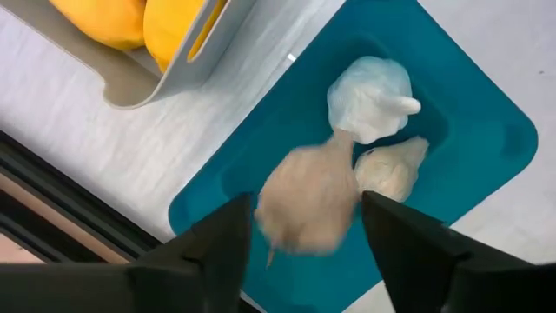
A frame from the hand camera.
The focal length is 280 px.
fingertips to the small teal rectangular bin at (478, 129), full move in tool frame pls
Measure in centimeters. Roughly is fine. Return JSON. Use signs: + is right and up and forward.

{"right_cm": 14, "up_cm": 0, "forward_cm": 11}

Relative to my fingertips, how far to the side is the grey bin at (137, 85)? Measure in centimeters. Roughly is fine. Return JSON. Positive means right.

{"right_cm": -10}

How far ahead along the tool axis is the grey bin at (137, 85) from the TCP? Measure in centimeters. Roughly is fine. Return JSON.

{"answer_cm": 9}

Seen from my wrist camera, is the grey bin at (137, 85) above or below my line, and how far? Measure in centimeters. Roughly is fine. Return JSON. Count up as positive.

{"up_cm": 4}

